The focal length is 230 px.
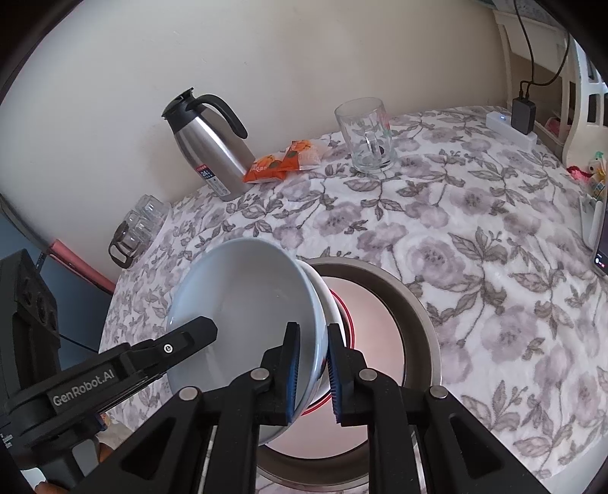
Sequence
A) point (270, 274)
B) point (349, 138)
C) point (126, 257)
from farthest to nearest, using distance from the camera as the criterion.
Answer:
point (126, 257)
point (349, 138)
point (270, 274)

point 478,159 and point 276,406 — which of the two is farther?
point 478,159

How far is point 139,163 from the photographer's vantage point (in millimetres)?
553

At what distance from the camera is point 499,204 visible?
23.3cm

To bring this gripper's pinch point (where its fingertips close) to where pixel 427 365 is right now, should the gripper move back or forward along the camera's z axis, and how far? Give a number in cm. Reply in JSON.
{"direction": "forward", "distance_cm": 2.2}

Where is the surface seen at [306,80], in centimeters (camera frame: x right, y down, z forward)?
(-0.5, -41.8, 39.8)

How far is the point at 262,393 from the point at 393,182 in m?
0.334

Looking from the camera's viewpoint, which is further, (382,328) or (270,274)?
(382,328)

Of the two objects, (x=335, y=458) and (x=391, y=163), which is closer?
(x=335, y=458)

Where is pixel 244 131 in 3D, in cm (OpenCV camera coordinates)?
(-12.4, -26.5, 38.7)

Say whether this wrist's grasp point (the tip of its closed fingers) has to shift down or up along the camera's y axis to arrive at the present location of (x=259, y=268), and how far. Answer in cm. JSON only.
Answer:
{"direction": "up", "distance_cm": 3.6}

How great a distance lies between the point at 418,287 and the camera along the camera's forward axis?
244mm

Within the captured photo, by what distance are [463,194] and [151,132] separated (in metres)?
0.755

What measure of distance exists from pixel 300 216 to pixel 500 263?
30.3cm

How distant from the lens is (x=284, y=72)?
0.380 m

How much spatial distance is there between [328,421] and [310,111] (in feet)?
1.910

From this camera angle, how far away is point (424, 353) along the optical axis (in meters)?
0.158

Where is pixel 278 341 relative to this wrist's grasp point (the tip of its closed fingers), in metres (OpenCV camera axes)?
(-0.019, 0.007, 0.005)

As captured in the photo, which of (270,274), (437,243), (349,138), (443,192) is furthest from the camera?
(349,138)

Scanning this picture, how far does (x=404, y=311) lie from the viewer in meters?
0.184

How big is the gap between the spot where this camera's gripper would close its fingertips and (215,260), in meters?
0.075

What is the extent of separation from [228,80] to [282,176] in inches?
11.34

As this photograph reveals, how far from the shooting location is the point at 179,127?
1.163 ft

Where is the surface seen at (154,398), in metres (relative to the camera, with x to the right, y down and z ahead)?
(-0.290, 0.246, 0.319)

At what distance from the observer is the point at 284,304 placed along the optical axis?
0.447 feet

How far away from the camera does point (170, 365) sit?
4.13 inches

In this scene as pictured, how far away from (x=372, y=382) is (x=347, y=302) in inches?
5.62
